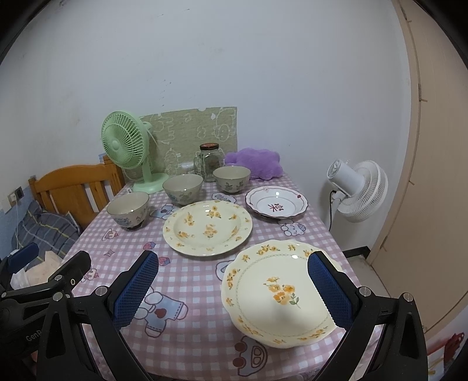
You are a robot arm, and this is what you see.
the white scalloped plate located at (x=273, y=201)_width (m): 0.172
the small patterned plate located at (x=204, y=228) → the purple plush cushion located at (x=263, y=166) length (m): 0.354
